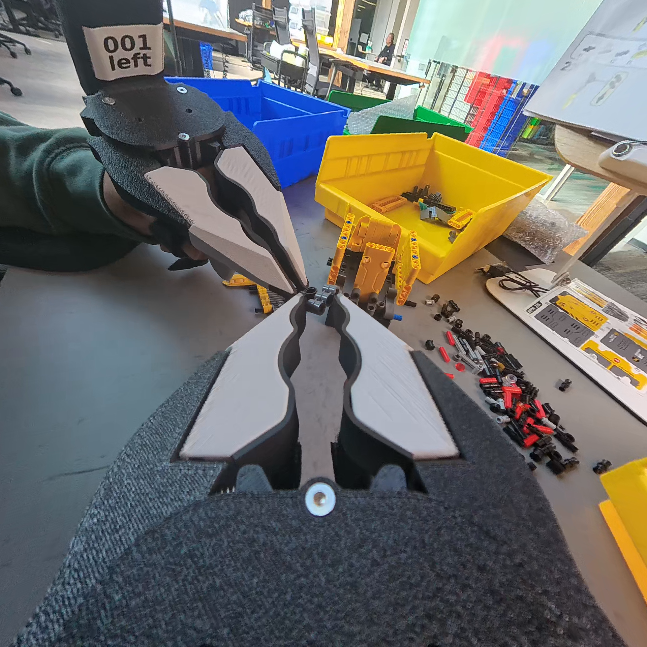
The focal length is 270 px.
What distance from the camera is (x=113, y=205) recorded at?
0.217 m

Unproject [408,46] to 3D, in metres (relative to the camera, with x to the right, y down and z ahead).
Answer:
(1.405, -4.570, 4.481)

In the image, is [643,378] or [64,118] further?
[64,118]

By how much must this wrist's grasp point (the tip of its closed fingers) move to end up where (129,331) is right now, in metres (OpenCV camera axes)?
(-0.155, 0.021, 0.064)

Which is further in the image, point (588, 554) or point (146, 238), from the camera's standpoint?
point (146, 238)

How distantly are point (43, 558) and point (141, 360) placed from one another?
112 mm

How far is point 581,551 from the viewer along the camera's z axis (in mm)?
166

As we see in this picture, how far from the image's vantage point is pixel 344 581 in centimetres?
4.2

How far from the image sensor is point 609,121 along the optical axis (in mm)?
241

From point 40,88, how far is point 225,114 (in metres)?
4.125

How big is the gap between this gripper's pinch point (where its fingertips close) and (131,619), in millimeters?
130

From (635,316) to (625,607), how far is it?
0.382 m

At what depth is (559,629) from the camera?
3.8 centimetres

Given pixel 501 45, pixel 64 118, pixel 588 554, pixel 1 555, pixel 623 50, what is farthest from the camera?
pixel 501 45

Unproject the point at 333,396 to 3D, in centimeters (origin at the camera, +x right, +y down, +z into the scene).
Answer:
(0.8, 5.6, 21.0)

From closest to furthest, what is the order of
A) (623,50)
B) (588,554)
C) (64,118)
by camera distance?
(588,554), (623,50), (64,118)

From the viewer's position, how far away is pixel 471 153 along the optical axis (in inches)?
18.41

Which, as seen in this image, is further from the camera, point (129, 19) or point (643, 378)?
point (643, 378)

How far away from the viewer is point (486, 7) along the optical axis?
11.417 feet

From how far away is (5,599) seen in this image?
11.5 centimetres

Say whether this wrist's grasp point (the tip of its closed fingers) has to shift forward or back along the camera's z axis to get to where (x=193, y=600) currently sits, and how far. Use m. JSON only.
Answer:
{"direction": "back", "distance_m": 0.113}

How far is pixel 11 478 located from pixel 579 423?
39.3cm

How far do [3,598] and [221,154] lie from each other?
23.8cm

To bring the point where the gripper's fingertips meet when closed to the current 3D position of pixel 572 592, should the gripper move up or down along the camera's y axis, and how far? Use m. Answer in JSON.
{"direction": "down", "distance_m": 0.058}

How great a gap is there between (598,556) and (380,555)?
226 millimetres

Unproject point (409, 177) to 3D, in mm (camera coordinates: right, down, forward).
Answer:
(162, -273, 509)

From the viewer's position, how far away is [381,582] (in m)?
0.042
